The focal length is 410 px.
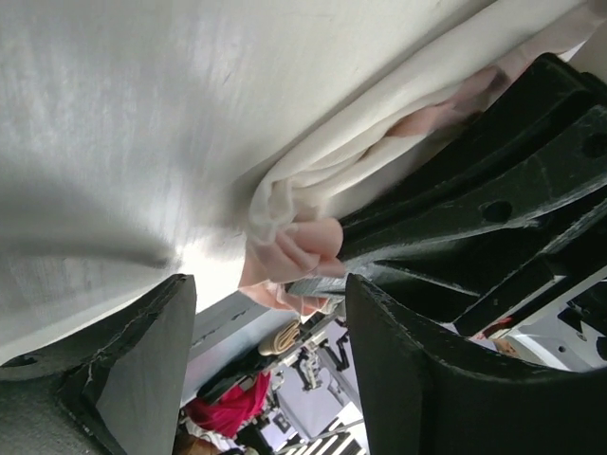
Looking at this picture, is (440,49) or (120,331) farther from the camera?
(440,49)

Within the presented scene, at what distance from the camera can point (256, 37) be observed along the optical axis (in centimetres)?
8.0

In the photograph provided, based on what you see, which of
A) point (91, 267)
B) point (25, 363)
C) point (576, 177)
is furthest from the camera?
point (576, 177)

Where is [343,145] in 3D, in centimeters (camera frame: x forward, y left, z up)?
(14.2, -1.3, 2.8)

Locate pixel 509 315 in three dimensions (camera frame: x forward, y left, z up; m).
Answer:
(0.171, -0.083, -0.036)

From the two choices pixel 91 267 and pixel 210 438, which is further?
pixel 210 438

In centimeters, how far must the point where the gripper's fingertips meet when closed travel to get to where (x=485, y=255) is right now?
9.0

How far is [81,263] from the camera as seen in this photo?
0.331ft

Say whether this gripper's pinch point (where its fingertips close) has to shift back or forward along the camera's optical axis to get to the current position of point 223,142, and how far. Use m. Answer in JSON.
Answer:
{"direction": "back", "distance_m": 0.047}

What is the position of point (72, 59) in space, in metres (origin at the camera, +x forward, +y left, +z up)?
(0.056, 0.033, 0.024)

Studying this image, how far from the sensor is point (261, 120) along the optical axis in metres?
0.106

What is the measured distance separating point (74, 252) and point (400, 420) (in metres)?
0.084

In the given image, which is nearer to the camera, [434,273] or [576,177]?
[576,177]

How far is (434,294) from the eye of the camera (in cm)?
18.9

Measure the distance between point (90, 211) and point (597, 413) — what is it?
91mm

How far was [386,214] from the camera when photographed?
16.1 centimetres

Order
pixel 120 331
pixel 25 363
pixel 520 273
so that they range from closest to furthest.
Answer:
pixel 25 363 → pixel 120 331 → pixel 520 273

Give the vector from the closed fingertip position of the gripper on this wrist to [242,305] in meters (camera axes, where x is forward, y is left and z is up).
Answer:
(0.149, 0.032, -0.038)

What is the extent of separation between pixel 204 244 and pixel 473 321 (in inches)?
4.66

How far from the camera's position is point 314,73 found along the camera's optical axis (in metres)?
0.106

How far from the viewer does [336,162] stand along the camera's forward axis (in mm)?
145

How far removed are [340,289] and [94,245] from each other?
0.352ft

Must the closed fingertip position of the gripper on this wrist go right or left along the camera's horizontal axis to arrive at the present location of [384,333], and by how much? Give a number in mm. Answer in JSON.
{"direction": "right", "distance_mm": 32}

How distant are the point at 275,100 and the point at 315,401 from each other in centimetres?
506.4

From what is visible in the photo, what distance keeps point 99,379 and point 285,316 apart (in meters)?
0.555

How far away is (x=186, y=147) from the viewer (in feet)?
0.304

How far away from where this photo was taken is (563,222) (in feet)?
0.479
